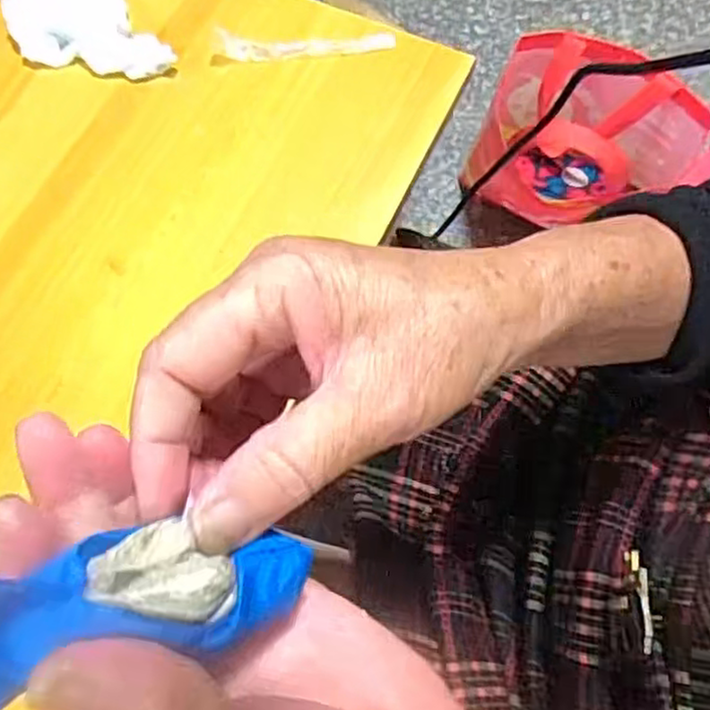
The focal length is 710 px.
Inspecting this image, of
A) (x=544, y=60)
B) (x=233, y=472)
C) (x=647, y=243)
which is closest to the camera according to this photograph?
(x=233, y=472)

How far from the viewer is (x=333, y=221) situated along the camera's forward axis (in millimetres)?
352

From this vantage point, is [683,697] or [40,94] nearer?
[683,697]

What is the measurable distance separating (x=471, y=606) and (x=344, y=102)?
0.877 feet

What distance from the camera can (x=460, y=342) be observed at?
0.191m

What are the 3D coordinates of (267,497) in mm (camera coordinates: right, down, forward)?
(-23, 37, 184)

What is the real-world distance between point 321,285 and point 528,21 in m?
1.042

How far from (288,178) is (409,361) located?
202 millimetres

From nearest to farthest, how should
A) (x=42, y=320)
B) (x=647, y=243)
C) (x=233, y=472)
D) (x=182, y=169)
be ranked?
(x=233, y=472)
(x=647, y=243)
(x=42, y=320)
(x=182, y=169)

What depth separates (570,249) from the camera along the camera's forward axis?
8.98 inches

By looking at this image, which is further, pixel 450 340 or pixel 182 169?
pixel 182 169

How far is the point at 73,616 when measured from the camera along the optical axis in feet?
0.542

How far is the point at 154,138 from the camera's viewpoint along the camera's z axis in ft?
1.207

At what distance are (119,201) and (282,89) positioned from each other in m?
0.107

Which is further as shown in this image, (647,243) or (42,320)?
(42,320)

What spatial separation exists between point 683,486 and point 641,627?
2.27 inches

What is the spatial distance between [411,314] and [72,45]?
11.75 inches

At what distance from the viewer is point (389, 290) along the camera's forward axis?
0.189m

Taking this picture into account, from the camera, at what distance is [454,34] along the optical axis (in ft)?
3.418

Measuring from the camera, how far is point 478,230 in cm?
93.3

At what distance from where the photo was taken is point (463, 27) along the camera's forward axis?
3.409 feet

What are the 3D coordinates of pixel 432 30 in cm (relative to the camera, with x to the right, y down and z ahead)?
(11.8, -49.5, 106.7)

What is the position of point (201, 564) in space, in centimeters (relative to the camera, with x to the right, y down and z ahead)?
(-3.8, 5.2, 17.7)
